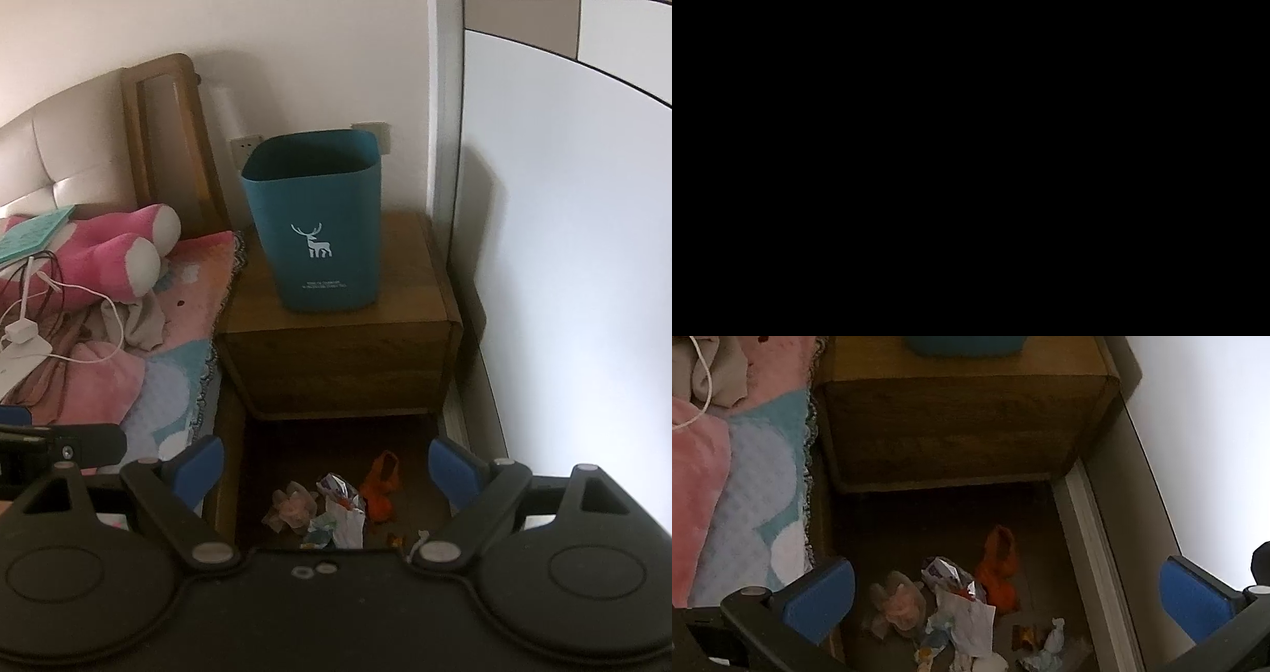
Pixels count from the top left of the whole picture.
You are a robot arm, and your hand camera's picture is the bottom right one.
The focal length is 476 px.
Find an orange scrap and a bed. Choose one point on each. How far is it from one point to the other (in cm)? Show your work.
Orange scrap: at (999, 570), depth ≈ 94.3 cm
Bed: at (759, 430), depth ≈ 52.9 cm
Offset across the image ≈ 39.5 cm
Depth offset = 94.3 - 52.9 = 41.4 cm
Straight-line distance = √(offset across the image² + depth offset²) = √(39.5² + 41.4²) = 57.2 cm
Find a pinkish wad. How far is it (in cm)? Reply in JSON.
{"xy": [899, 602], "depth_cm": 82.3}
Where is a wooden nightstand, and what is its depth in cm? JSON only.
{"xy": [861, 366], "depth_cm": 64.5}
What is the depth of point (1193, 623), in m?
0.114
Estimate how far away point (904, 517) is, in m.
0.954
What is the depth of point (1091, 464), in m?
0.990
